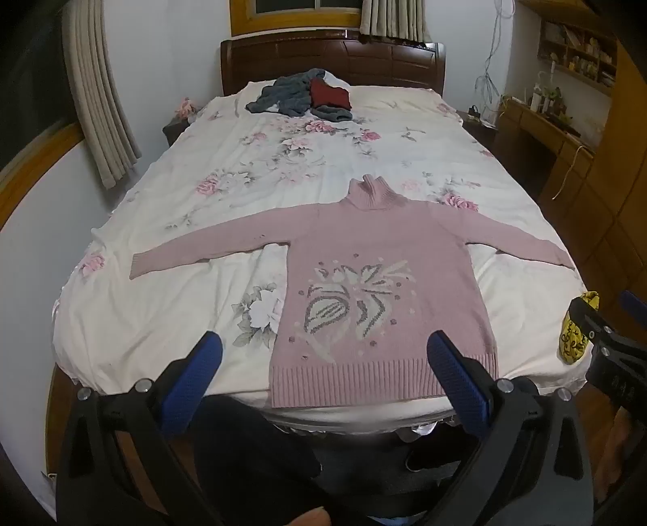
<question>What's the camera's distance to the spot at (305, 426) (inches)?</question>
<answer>16.0 in.</answer>
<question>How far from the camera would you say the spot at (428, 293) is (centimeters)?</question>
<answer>49.2 cm.</answer>
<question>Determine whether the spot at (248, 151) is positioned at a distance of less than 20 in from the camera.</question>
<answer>No.</answer>
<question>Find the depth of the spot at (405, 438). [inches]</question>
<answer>24.2 in.</answer>
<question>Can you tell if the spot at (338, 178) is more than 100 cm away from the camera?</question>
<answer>No.</answer>
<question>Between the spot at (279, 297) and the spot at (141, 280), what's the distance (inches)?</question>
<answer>14.5 in.</answer>
